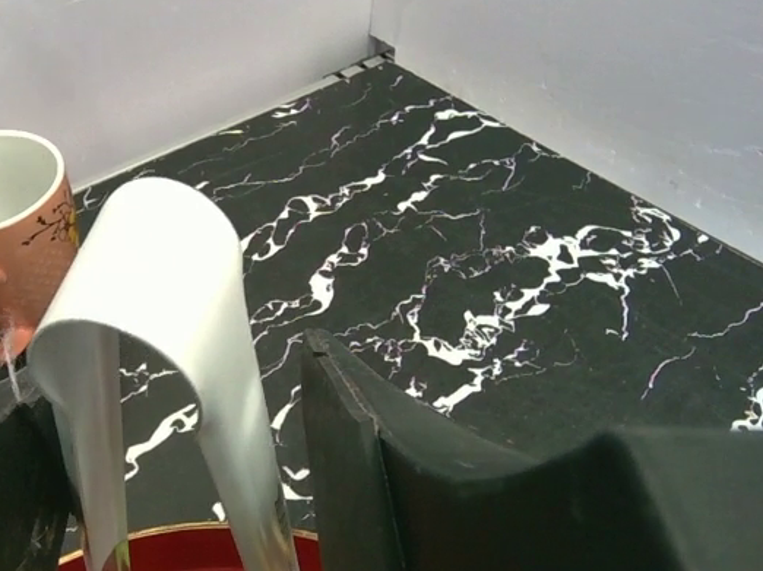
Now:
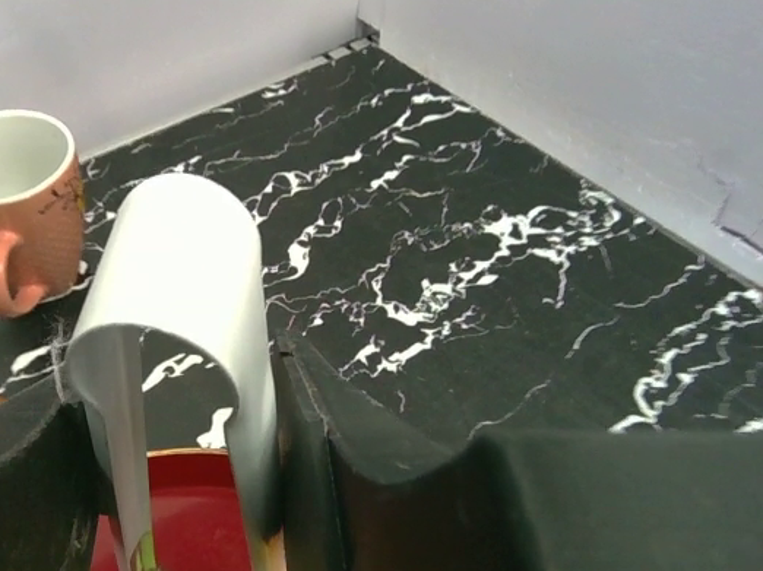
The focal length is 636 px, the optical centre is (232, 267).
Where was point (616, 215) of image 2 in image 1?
[675, 233]
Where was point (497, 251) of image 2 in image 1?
[546, 277]
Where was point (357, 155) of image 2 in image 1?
[380, 176]
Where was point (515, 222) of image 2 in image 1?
[562, 244]
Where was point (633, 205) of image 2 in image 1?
[692, 222]
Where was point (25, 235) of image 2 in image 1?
[8, 271]
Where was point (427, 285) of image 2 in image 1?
[470, 317]
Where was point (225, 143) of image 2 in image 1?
[235, 167]
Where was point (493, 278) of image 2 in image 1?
[545, 307]
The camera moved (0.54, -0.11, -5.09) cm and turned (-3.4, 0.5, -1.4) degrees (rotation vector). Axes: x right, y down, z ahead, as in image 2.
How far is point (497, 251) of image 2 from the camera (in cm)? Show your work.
Same point in image 1: (546, 277)
Lens distortion: small
Corrected for the turn = (546, 277) rotated by (3.4, -0.5, 1.4) degrees = (539, 247)
Disparity in x = 539 - 497 = 42 px
Pixels from centre = 539 - 232 = 307 px
Depth = (focal length * move right - pixels from centre * move ahead) / disparity = (636 * 0.54 - 307 * (-5.09)) / 42 = (343.44 - (-1562.63)) / 42 = 1906.07 / 42 = 45.4 cm
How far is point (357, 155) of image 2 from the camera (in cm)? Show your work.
Same point in image 1: (380, 176)
Lens distortion: small
Corrected for the turn = (380, 176) rotated by (3.4, -0.5, 1.4) degrees = (378, 141)
Disparity in x = 378 - 357 = 21 px
Pixels from centre = 378 - 232 = 146 px
Depth = (focal length * move right - pixels from centre * move ahead) / disparity = (636 * 0.54 - 146 * (-5.09)) / 21 = (343.44 - (-743.14)) / 21 = 1086.58 / 21 = 51.7 cm
